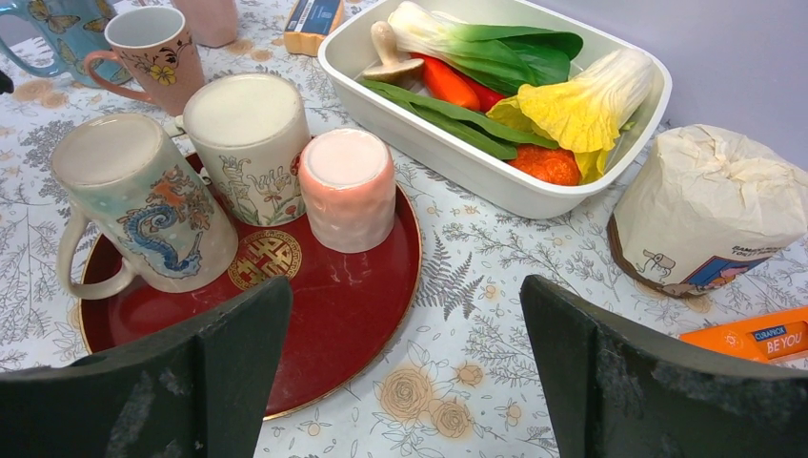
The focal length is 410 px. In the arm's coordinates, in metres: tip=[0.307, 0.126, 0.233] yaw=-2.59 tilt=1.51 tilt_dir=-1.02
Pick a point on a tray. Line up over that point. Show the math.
Tray: pixel (352, 288)
Where the gripper would land: (397, 420)
Gap right in the image ≈ -0.044 m
Gap up in the image ≈ 0.112 m
Image right, in the arm's axes = (cos(yaw), sin(yaw)) = (cos(-2.59), sin(-2.59)) = (-0.852, -0.524)
Image up, in the arm's axes = (-sin(yaw), cos(yaw)) = (0.524, -0.852)
Move = gap right × image right + gap up × image up = -0.044 × (-0.852, -0.524) + 0.112 × (0.524, -0.852) = (0.096, -0.072) m
Goal = tip + move = (0.307, 0.126) + (0.096, -0.072) = (0.403, 0.054) m
Length of the move = √(0.096² + (-0.072)²) = 0.120 m
Lined up before the move (within 0.02 m)? 0.120 ≥ 0.02, so no
